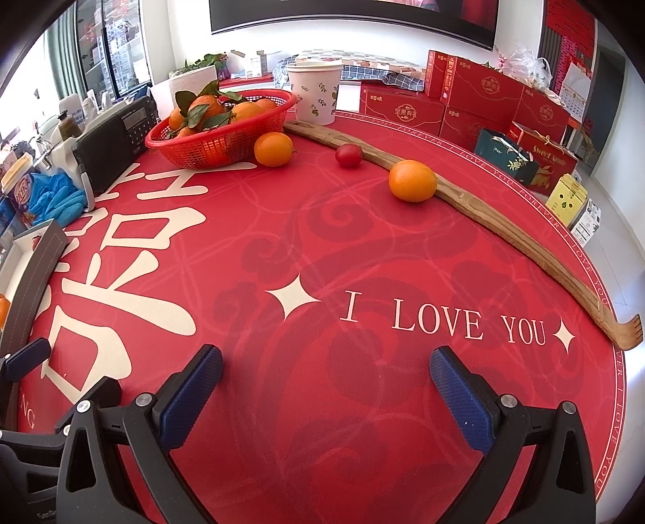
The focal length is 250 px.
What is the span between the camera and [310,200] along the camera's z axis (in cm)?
17.9

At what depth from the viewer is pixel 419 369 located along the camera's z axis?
10.8 centimetres

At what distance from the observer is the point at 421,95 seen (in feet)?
3.205

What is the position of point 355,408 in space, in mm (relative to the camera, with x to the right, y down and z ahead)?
(14, 58, 99)

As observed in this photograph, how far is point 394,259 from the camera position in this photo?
0.147 meters

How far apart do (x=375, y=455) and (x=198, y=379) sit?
8.0 cm

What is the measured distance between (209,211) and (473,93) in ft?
4.201

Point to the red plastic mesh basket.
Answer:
(217, 145)

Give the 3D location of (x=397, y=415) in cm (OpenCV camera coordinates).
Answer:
(3.2, 6.3, 9.6)

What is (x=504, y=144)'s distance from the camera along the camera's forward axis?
757mm

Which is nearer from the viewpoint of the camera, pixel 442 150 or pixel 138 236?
pixel 138 236

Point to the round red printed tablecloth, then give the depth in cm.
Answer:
(363, 250), 15.1 cm

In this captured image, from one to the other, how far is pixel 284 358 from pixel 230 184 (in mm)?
160

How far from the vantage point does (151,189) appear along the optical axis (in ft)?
0.667

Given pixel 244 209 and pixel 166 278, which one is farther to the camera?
pixel 244 209

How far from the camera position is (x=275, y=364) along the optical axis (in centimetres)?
11.0

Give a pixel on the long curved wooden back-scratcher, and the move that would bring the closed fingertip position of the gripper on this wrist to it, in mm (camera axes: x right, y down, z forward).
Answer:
(503, 225), offset (141, -77, 29)

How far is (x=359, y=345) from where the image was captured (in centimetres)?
11.6

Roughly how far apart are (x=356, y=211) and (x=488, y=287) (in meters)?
0.105

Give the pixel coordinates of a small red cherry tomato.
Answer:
[349,155]

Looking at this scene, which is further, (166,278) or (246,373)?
(166,278)
